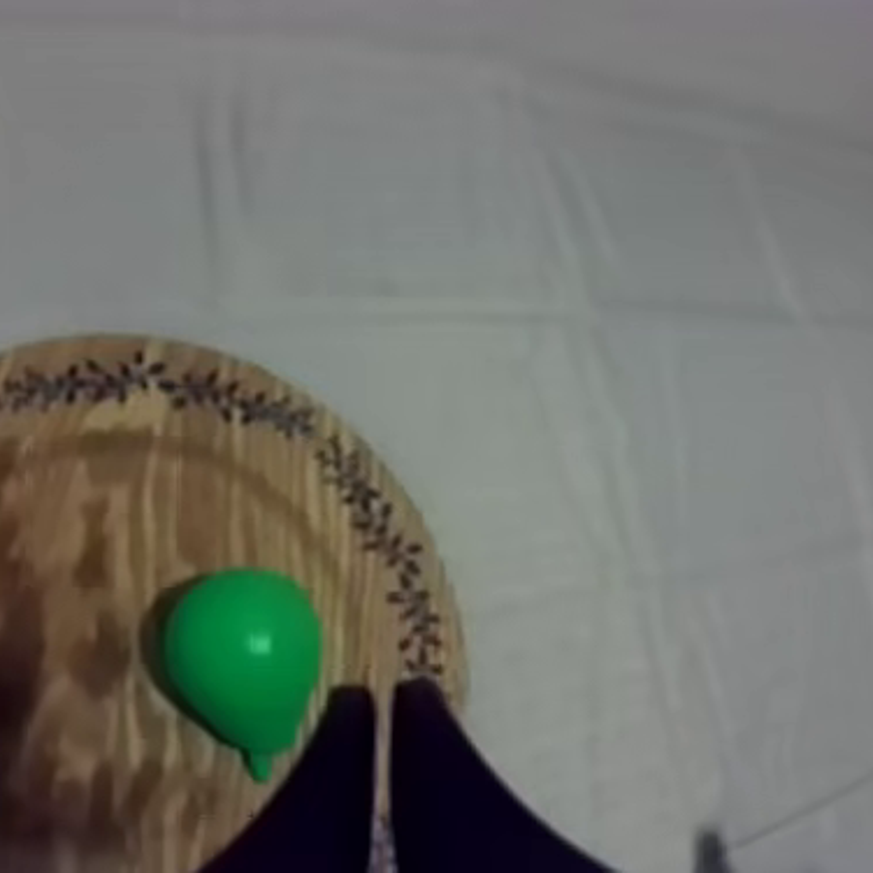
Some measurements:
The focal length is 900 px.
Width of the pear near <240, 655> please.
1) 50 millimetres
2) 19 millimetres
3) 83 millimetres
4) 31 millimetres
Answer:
3)
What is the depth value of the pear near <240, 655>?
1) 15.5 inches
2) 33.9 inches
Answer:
1)
